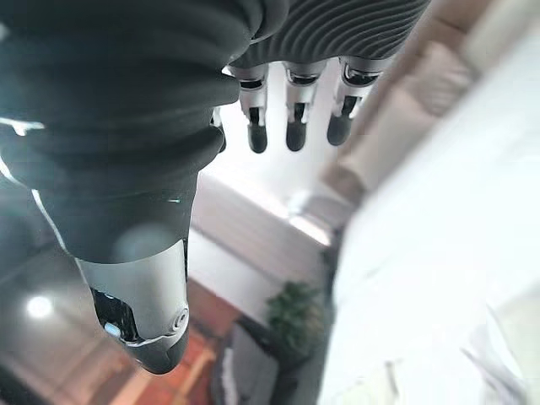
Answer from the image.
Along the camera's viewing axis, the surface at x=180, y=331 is 10.8 cm out.
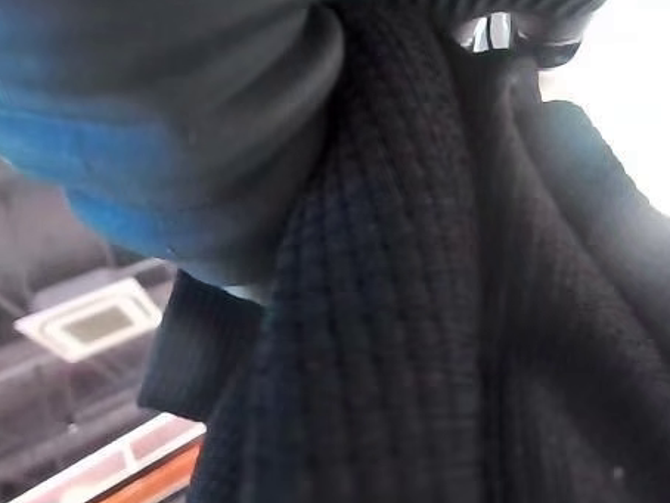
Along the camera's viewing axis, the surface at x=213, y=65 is 5.4 cm out.
